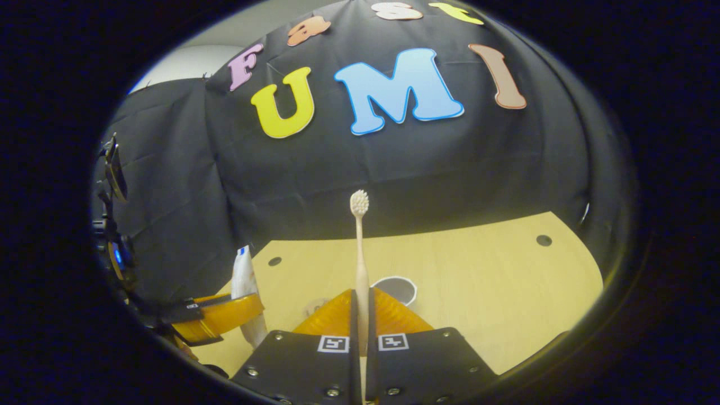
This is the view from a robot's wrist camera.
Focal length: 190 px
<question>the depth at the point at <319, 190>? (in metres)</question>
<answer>About 0.658 meters from the camera.</answer>
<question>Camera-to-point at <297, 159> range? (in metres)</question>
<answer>0.634 meters or so.</answer>
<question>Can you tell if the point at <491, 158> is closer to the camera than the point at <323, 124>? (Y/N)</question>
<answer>Y</answer>
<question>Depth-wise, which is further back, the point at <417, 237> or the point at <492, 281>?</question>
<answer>Farther: the point at <417, 237></answer>
